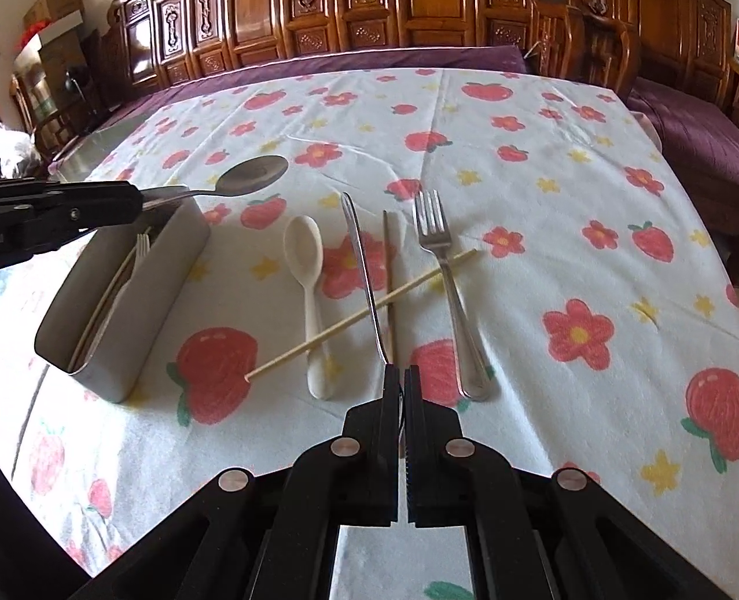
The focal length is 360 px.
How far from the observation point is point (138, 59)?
1.22 meters

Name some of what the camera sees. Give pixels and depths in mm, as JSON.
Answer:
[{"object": "pale chopstick", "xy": [352, 319], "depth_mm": 245}, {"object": "grey tray", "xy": [131, 316], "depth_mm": 241}, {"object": "tablecloth", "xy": [548, 177], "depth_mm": 321}, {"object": "cream spoon", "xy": [308, 281], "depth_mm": 280}, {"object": "brown chopstick", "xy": [389, 273], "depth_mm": 272}]

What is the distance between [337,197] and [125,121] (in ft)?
2.83

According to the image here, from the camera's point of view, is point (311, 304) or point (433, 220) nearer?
point (311, 304)

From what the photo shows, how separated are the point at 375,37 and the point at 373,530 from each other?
4.434ft

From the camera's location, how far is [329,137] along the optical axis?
1.370 feet

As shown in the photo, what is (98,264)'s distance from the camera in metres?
0.30

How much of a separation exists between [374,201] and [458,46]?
1039 millimetres

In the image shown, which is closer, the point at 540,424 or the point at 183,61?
the point at 540,424

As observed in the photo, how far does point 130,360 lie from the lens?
0.24m

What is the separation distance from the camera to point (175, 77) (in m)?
1.26

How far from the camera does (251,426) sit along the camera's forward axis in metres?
0.22

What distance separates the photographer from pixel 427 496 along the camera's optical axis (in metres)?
0.07

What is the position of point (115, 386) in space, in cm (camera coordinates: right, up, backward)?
(-20.4, -6.9, -22.5)

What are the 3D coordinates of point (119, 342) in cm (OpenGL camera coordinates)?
(-19.6, -3.4, -22.7)

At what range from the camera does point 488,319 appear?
23.8 cm

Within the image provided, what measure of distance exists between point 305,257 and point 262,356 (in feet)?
0.30

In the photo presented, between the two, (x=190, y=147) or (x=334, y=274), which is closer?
(x=334, y=274)
